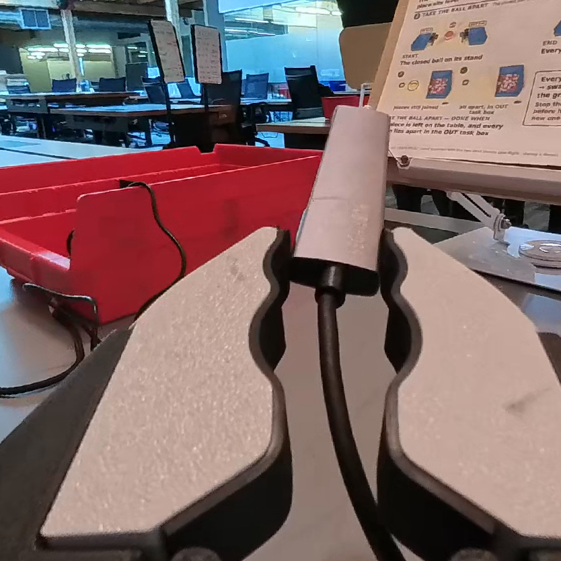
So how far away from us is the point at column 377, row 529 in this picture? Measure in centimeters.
Approximately 9.7 cm.
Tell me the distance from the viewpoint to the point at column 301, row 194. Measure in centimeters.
Roughly 53.5 cm from the viewpoint.
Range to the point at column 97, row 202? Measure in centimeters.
Its depth is about 39.3 cm.
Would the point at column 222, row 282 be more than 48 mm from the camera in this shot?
Yes.
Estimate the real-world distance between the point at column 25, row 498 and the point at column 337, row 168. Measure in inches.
Roughly 4.7 in.
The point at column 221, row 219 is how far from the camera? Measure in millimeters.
It's roughly 476 mm from the lens.
